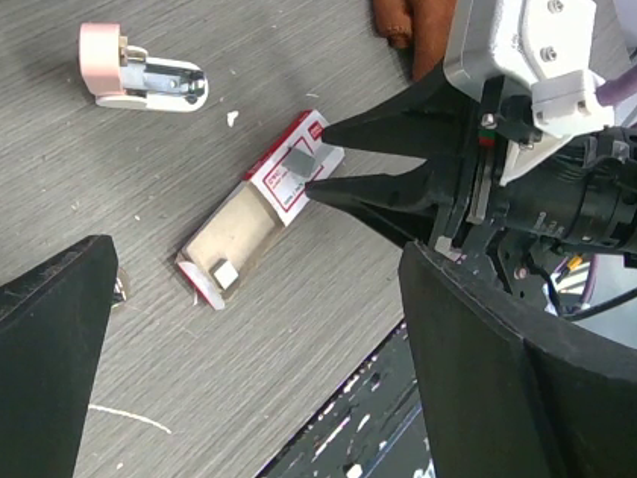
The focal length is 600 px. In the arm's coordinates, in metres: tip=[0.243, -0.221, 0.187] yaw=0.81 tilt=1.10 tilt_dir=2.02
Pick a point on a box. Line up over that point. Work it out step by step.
Box: at (266, 202)
Going straight down, the gripper lands at: (54, 244)
Gap right in the picture: about 0.124 m
Gap up in the picture: about 0.026 m
Picture right, in the arm's axes = (cos(yaw), sin(yaw)) = (cos(0.81), sin(0.81)) = (0.689, 0.724)
Picture up, in the arm's axes = (-sin(yaw), cos(yaw)) = (-0.724, 0.689)
Move = gap right * picture right + gap up * picture up = 0.124 * (0.689, 0.724) + 0.026 * (-0.724, 0.689) = (0.067, 0.108) m
Goal = tip + move = (0.243, -0.221) + (0.067, 0.108) = (0.310, -0.113) m
Length of the move = sqrt(0.067^2 + 0.108^2) = 0.127 m
Already lined up (within 0.02 m)? 0.127 >= 0.02, so no
